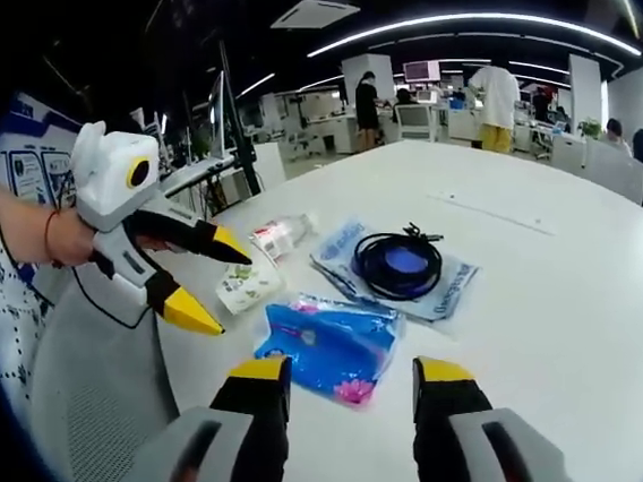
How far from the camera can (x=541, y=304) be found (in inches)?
7.35

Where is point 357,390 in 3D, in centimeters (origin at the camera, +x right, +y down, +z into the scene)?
(2.8, 12.8, 17.3)

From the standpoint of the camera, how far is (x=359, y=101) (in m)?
3.137

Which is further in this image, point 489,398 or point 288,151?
point 288,151

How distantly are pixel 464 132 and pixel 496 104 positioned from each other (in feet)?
7.984

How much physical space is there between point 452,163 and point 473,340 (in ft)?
2.130

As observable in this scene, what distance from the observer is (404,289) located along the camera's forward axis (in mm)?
256

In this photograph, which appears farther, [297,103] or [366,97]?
[297,103]

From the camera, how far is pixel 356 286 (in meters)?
0.291

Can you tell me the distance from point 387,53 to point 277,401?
6.289 m

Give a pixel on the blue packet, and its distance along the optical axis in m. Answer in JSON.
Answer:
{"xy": [333, 345], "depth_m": 0.212}

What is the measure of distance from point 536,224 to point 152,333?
0.710m

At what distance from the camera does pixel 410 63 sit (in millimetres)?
2649

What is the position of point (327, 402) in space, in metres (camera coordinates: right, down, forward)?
(0.002, 0.144, 0.178)

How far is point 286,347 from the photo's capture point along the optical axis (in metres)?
0.230

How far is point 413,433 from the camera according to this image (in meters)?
0.133

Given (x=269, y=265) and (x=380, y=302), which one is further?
(x=269, y=265)

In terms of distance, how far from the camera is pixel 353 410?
167 mm
